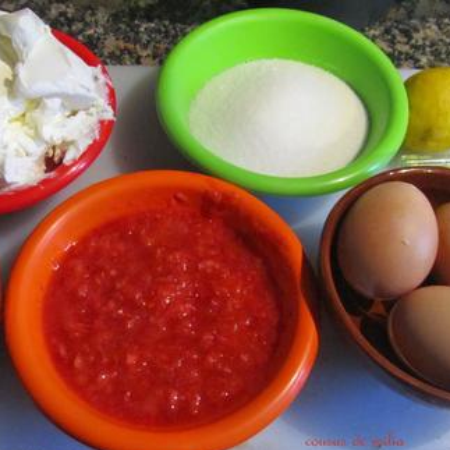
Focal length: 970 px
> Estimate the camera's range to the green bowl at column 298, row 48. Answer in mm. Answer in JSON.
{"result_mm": 551}
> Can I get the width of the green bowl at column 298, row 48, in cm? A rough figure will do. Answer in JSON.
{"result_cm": 14}
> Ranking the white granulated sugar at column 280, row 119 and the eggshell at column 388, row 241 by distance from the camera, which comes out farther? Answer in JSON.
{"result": "white granulated sugar"}
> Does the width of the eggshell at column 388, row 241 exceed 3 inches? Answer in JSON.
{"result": false}
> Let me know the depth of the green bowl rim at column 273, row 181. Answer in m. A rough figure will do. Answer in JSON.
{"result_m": 0.47}
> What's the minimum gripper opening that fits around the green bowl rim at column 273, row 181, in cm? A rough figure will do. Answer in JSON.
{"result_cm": 13}
